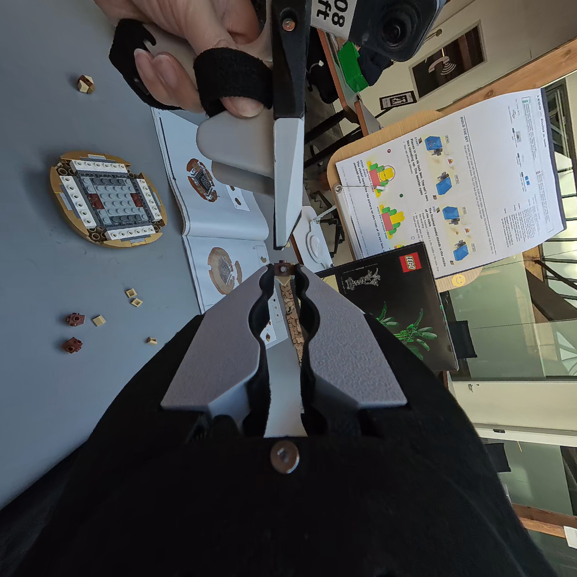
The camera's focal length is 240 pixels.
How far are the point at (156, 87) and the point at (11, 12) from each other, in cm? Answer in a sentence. A string stretched from the point at (156, 87) to the point at (11, 12) would measure 24.6 centimetres.
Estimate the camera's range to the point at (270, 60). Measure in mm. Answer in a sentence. The point at (270, 60) sits 138 millimetres from the camera.
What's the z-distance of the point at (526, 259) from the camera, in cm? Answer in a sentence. The z-distance from the camera to the point at (526, 259) is 342.7 centimetres.
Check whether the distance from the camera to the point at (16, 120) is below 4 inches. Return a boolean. False
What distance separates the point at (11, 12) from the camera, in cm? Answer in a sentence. The point at (11, 12) lies at roughly 23.1 centimetres from the camera.
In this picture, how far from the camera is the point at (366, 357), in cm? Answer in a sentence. The estimated depth of the point at (366, 357) from the camera is 7.7 centimetres.
